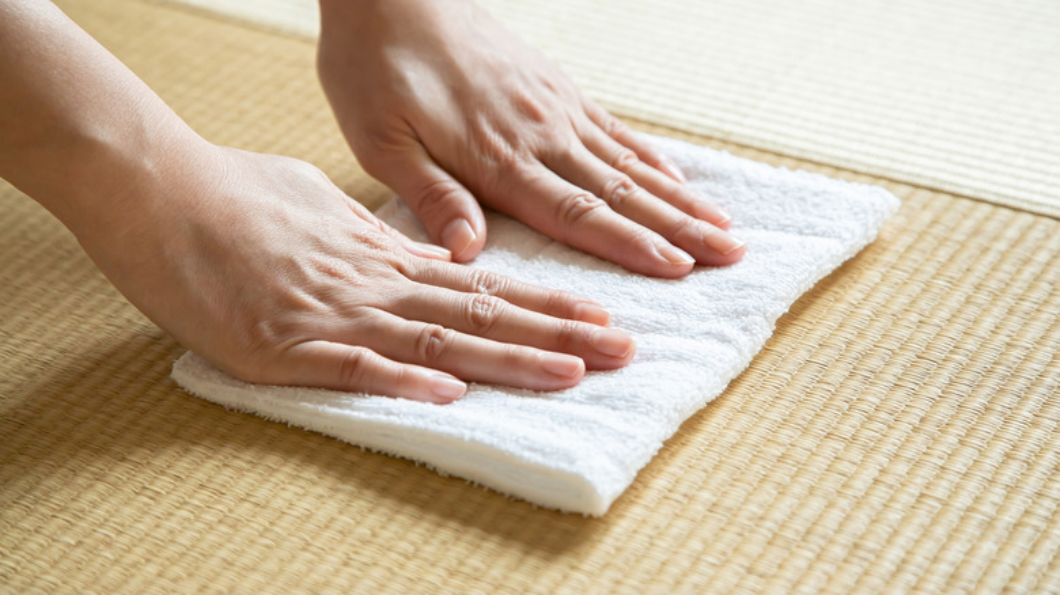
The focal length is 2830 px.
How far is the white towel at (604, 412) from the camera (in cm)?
93.5
